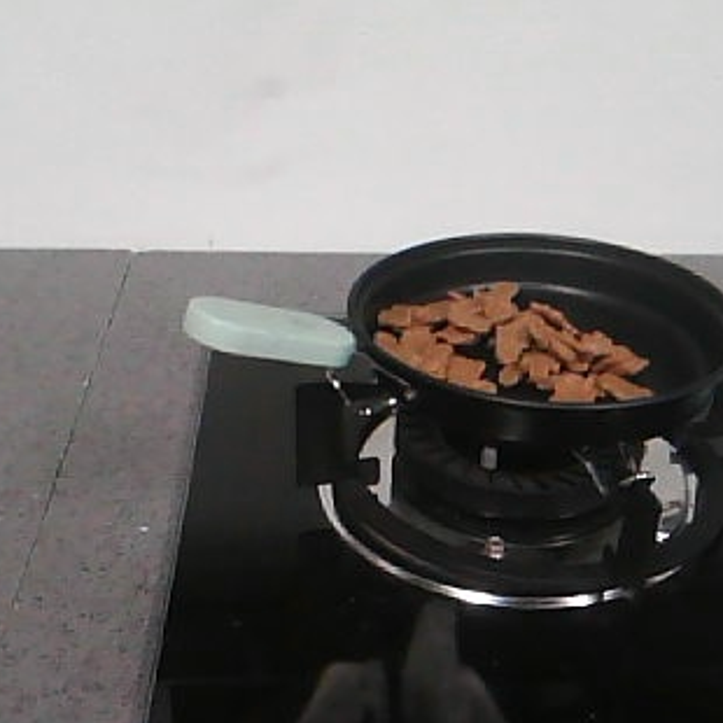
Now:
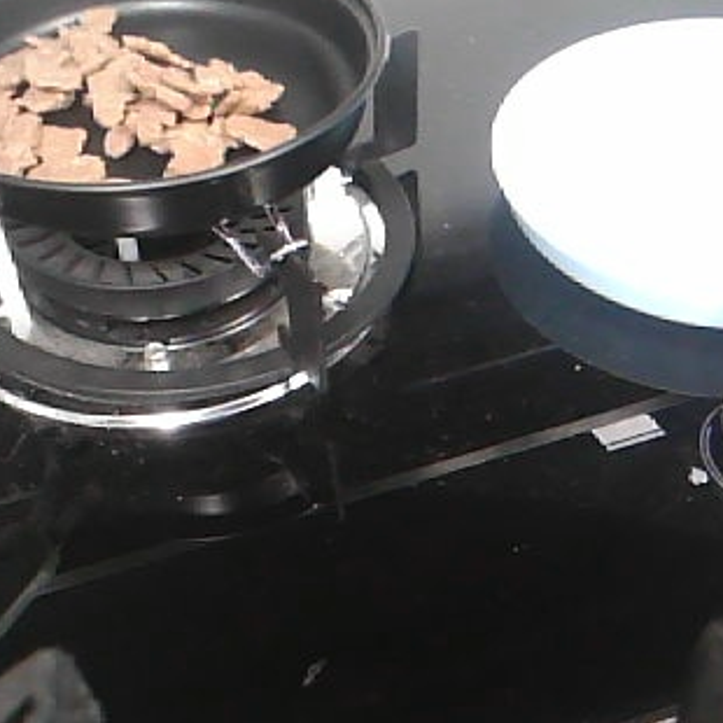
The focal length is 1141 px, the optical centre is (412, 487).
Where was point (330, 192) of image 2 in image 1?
[659, 457]
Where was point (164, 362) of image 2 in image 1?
[501, 554]
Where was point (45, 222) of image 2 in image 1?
[439, 423]
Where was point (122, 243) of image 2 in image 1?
[486, 454]
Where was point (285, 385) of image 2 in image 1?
[600, 596]
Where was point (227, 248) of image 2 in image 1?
[580, 470]
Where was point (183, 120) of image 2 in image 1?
[565, 369]
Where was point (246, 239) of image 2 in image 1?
[603, 462]
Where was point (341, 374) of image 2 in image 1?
[652, 597]
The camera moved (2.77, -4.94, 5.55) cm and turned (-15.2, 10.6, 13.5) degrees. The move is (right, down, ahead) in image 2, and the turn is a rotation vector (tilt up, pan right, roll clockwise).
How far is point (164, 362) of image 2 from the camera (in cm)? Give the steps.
Same point in image 1: (501, 554)
Lens distortion: small
Corrected for the turn = (501, 554) rotated by (15.2, -10.6, -13.5) degrees = (267, 252)
Disparity in y = 252 - 362 = -110 px
Pixels from centre = 252 - 487 = -235 px
Depth = (focal length · move down - pixels from centre · move ahead) / disparity = (1141 · (-4.94) - (-235) · 5.55) / (-110) = (-5636.54 - (-1304.25)) / (-110) = -4332.29 / (-110) = 39.4 cm
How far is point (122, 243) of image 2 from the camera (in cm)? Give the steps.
Same point in image 1: (486, 454)
Lens distortion: small
Corrected for the turn = (486, 454) rotated by (15.2, -10.6, -13.5) degrees = (226, 150)
Disparity in x = 226 - 122 = 104 px
Pixels from centre = 226 - 412 = -186 px
Depth = (focal length · move right - pixels from centre · move ahead) / disparity = (1141 · 2.77 - (-186) · 5.55) / 104 = (3160.57 - (-1032.3)) / 104 = 4192.87 / 104 = 40.3 cm
